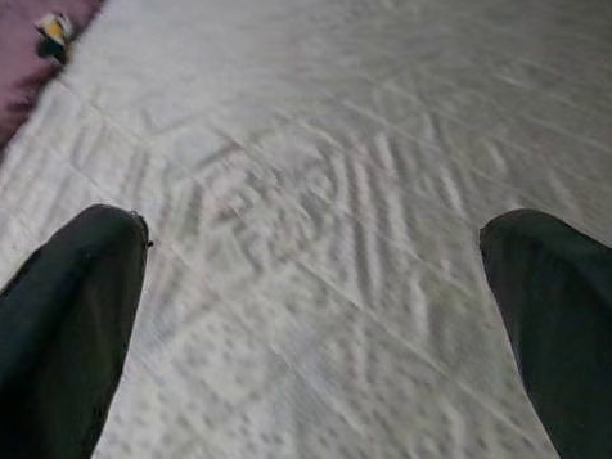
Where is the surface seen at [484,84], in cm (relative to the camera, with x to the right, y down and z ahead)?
(29.5, -24.2, 87.3)

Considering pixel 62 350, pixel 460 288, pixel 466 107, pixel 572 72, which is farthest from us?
pixel 572 72

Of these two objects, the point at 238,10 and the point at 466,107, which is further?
the point at 238,10

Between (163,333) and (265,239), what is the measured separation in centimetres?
15.4

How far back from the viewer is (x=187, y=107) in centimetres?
76.3

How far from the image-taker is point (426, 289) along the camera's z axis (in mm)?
553

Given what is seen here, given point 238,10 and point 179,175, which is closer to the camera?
point 179,175

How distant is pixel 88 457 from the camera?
0.08 m

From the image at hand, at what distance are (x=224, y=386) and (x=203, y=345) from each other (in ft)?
0.15

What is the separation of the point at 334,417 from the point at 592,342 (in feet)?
1.31

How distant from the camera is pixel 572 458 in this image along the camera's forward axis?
0.269ft

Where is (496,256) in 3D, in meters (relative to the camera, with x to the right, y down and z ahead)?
(0.037, 0.005, 0.104)

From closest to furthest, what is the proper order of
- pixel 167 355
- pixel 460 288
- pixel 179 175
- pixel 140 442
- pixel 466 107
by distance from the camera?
1. pixel 140 442
2. pixel 167 355
3. pixel 460 288
4. pixel 179 175
5. pixel 466 107

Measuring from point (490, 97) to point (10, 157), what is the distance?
2.349 feet

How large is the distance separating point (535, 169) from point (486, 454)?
0.41 meters

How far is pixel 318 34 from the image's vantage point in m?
0.96

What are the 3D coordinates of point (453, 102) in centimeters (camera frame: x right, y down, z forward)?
(23.1, -20.0, 82.6)

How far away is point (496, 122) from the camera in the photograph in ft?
2.60

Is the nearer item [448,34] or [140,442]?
[140,442]

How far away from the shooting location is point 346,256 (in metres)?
0.58

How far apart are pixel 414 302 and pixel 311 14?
70.6 centimetres

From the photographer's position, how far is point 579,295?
3.05 inches

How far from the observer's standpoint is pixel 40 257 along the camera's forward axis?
72 millimetres
